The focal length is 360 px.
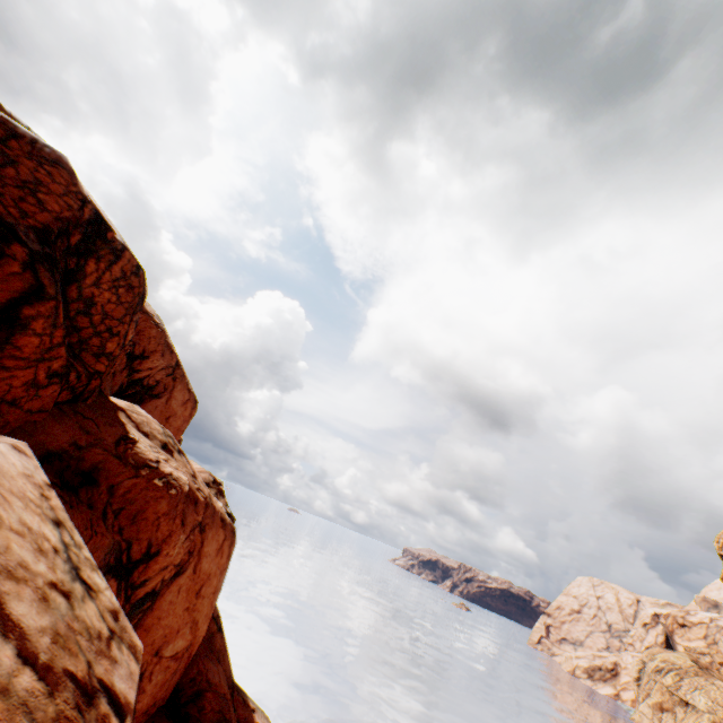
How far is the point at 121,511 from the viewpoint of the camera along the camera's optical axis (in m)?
12.6

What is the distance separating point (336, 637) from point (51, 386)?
61.0 meters

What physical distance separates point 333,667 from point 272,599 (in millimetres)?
20872

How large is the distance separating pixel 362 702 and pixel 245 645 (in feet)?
46.4

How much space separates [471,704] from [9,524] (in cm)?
6794

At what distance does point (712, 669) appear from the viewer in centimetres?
7888

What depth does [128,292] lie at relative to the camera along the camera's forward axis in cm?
1401

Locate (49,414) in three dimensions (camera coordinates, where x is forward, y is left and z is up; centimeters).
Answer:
(1159, 1002, -168)

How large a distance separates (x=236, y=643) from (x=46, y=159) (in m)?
48.8

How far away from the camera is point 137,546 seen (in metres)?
12.8

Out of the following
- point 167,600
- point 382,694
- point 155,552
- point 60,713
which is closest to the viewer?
point 60,713

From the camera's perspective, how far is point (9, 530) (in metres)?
3.76

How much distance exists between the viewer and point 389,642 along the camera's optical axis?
63.5m

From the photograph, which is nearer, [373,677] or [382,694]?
[382,694]

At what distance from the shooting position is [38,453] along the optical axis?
1095cm

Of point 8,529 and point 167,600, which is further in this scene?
point 167,600

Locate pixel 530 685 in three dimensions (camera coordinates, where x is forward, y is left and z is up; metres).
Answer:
(71.62, -33.46, -64.13)

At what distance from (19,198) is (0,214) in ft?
3.17

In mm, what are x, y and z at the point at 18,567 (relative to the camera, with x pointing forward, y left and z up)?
(3525, 3344, -2011)

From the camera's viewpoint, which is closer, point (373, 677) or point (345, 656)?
point (373, 677)

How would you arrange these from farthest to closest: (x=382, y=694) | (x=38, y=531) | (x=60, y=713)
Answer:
(x=382, y=694) > (x=38, y=531) > (x=60, y=713)

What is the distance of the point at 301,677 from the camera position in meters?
39.2

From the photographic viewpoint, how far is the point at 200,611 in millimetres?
19891
